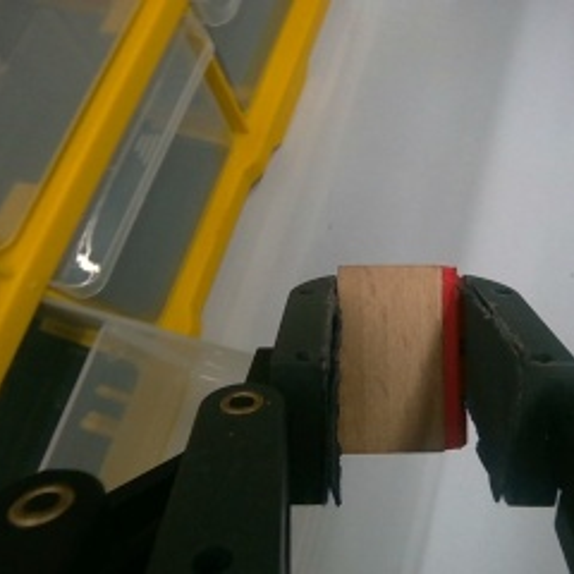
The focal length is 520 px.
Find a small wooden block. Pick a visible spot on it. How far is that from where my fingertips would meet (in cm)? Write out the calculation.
Where the fingertips would meet: at (398, 321), depth ~ 11.4 cm
Small wooden block: at (393, 297), depth ~ 9.5 cm
Forward = object depth - fingertip depth = 9.5 - 11.4 = -1.9 cm
Right of the fingertips ~ -0.2 cm
Down from the fingertips ~ -0.6 cm
Distance = sqrt(forward**2 + right**2 + down**2) = sqrt((-1.9)**2 + (-0.2)**2 + (-0.6)**2) = 2.0 cm
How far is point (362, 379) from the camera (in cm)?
9.2
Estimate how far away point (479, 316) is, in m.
0.089
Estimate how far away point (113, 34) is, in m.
0.176
